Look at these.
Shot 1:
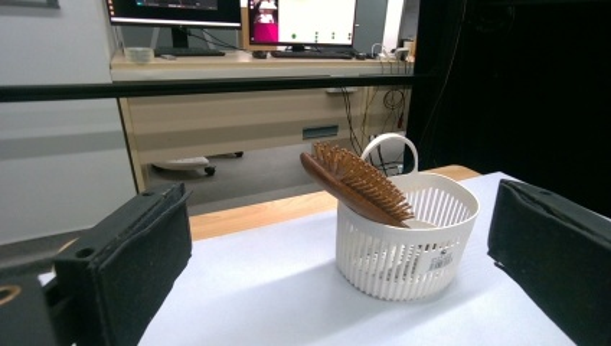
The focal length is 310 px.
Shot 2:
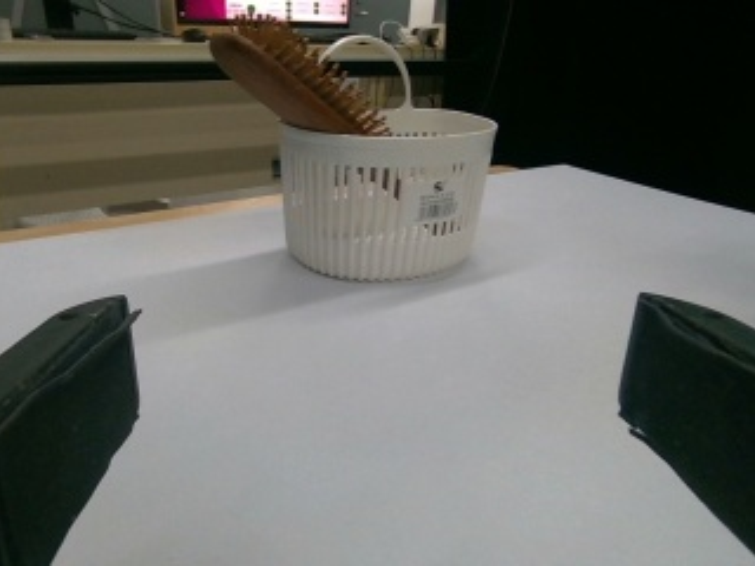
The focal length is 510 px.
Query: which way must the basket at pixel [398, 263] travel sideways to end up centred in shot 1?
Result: left
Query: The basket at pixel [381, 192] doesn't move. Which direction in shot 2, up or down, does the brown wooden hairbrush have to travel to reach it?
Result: down
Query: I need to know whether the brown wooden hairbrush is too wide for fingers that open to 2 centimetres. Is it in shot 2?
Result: yes
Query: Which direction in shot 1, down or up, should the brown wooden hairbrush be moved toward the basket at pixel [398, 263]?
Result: down
